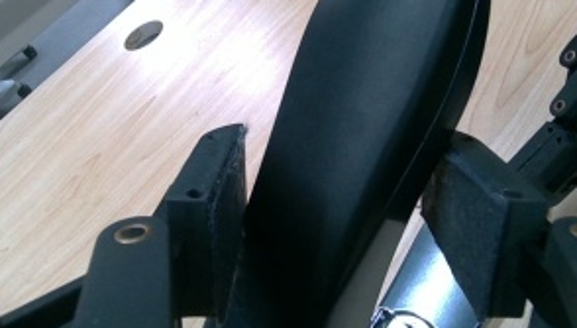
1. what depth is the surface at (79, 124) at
411 mm
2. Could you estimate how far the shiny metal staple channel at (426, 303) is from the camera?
199 mm
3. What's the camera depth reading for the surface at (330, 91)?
84 mm
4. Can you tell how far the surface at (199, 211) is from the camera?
73 mm
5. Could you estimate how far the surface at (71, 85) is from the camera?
464 mm
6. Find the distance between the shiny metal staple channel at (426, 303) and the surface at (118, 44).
435 mm
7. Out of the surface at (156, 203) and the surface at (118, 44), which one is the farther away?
The surface at (118, 44)
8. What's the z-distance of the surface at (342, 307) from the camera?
84 mm
